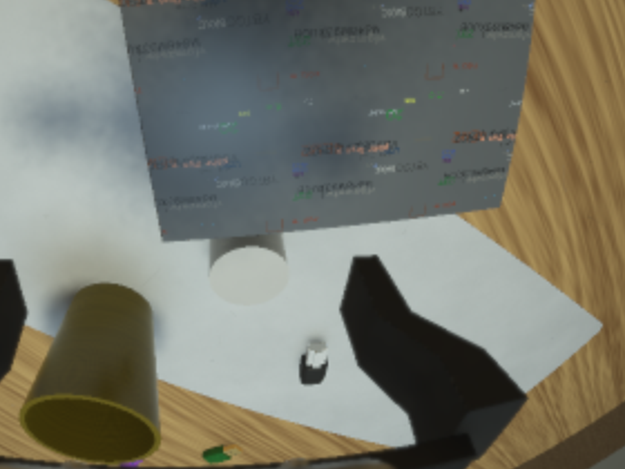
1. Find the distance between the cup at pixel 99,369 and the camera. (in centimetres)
20.5 cm
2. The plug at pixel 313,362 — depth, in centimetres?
31.1 cm
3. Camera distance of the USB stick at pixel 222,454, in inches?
15.1 in
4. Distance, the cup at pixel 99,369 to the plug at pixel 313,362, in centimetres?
14.4 cm
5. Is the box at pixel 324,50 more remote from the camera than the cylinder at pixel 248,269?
no
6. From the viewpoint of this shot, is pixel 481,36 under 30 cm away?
yes
